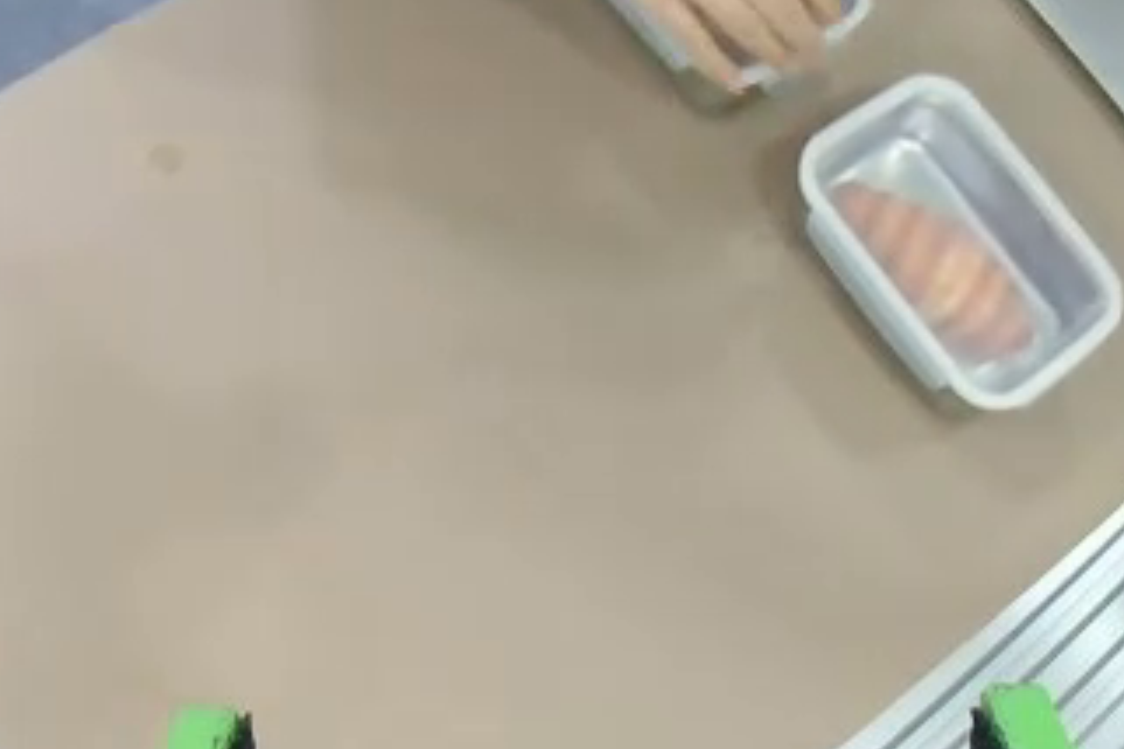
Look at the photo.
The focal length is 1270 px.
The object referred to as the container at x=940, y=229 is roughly 195 millimetres long.
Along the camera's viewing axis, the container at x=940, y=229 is 743 millimetres out.
